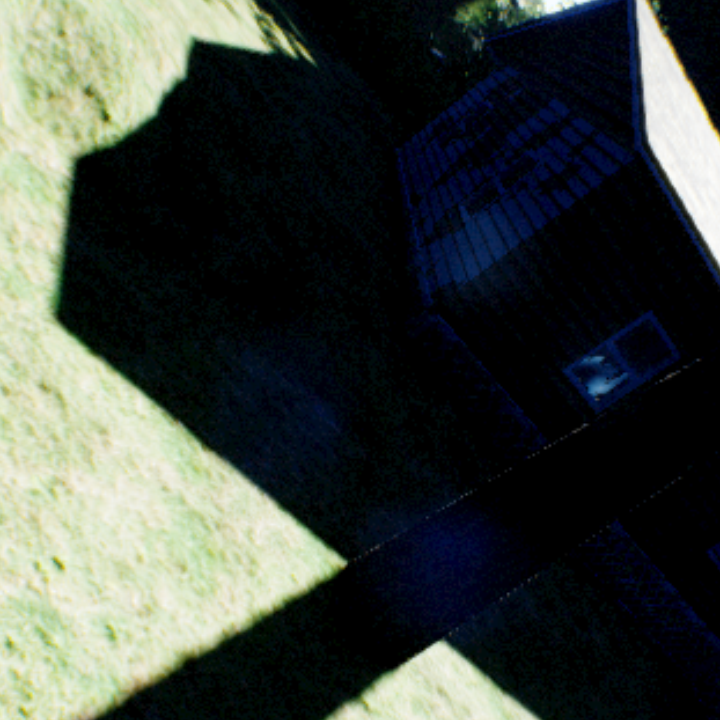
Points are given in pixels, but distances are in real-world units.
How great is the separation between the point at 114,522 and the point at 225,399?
6.79 feet

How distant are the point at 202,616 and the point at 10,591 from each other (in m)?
1.22

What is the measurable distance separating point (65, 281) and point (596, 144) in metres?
7.96

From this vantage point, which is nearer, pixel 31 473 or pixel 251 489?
pixel 31 473

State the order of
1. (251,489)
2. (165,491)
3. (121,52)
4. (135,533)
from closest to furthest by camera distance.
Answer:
(135,533) → (165,491) → (251,489) → (121,52)

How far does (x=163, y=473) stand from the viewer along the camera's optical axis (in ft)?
17.2

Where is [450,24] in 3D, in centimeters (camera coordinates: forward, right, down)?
(6874, 867, -3065)

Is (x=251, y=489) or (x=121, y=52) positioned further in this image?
(x=121, y=52)

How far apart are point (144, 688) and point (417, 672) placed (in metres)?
2.89

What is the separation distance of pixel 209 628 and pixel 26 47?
532cm

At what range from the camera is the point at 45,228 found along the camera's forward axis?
19.7 ft

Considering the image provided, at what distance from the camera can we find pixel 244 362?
7256 millimetres

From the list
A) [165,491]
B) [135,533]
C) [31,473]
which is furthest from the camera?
[165,491]

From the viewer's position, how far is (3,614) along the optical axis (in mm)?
3651

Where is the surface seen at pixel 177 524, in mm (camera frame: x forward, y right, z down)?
(5005, -1154, 1081)

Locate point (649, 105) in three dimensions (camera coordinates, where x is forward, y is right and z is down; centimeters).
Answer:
(921, 374, -326)

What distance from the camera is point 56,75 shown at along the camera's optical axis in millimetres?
7166

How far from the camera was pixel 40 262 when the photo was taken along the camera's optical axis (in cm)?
568

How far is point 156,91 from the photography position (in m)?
8.07

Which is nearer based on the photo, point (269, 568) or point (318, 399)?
point (269, 568)

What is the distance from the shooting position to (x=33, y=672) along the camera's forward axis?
357 cm

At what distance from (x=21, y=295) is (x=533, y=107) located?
11403 millimetres

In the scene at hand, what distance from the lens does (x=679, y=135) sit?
10.4 m
